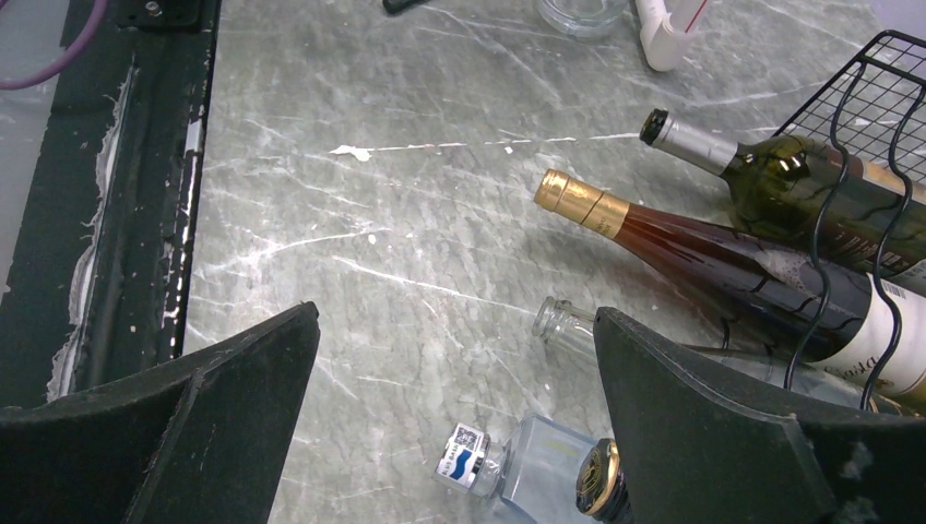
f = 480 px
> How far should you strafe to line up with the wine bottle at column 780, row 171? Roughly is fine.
right by 23 centimetres
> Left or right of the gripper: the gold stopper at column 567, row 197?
right
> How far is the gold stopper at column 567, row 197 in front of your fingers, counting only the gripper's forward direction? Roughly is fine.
approximately 16 centimetres
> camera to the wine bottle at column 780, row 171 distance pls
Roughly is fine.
approximately 35 centimetres
